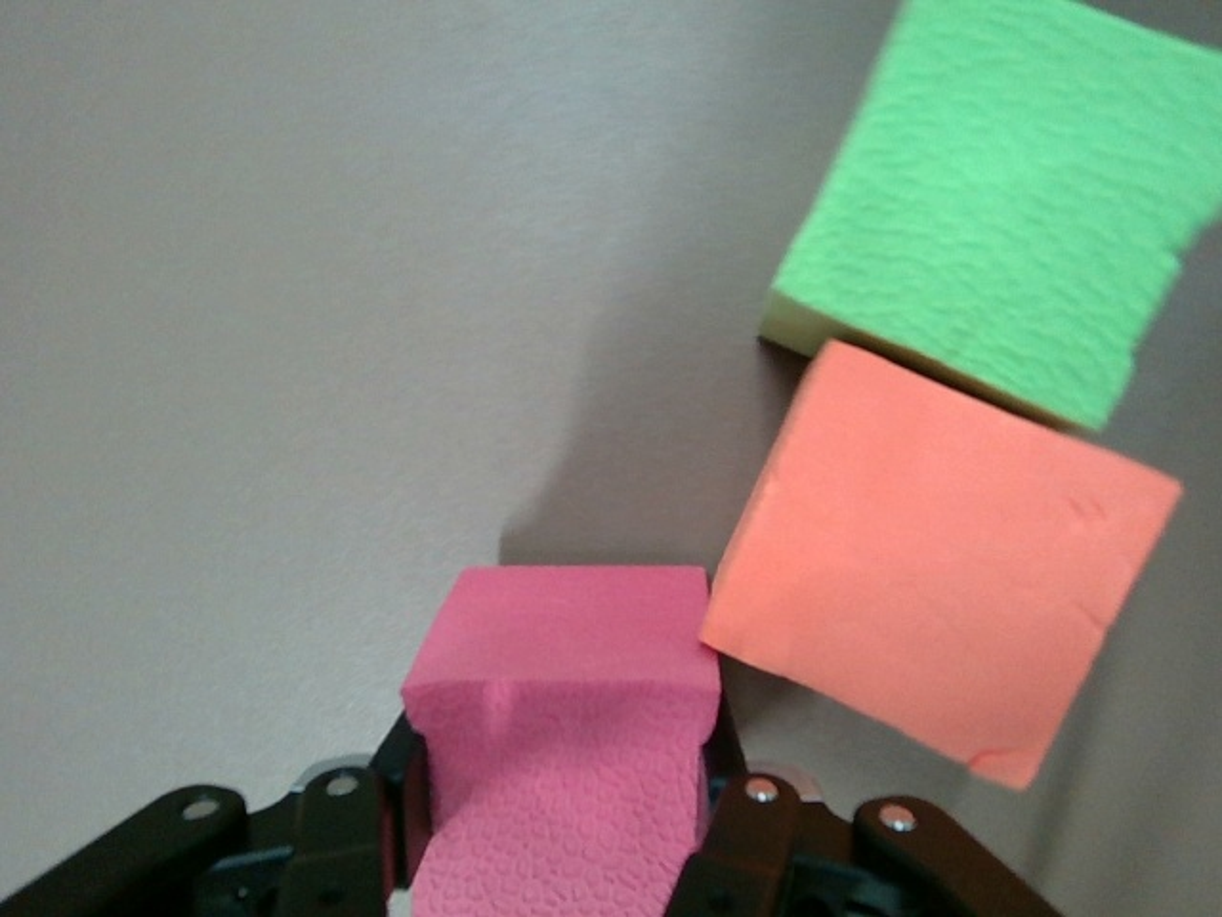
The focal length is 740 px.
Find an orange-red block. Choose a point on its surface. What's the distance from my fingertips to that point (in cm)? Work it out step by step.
Where the fingertips would meet: at (570, 746), depth ≈ 16.4 cm
Orange-red block: at (936, 554), depth ≈ 12.6 cm
Forward = object depth − fingertip depth = 12.6 − 16.4 = -3.8 cm
Right of the fingertips ≈ 6.5 cm
Down from the fingertips ≈ -4.7 cm
Total distance = √(forward² + right² + down²) = √((-3.8)² + 6.5² + (-4.7)²) = 8.9 cm
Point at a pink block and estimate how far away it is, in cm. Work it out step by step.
Pixel: (562, 688)
Edges: (426, 742), (701, 742)
Apparent span = 701 − 426 = 275 px
Actual span ≈ 4.8 cm
Depth = focal length × actual span ÷ apparent span = 740 × 4.8 ÷ 275 = 12.9 cm
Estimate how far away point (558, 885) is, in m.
0.132
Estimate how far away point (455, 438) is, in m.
0.194
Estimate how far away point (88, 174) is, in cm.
19.7
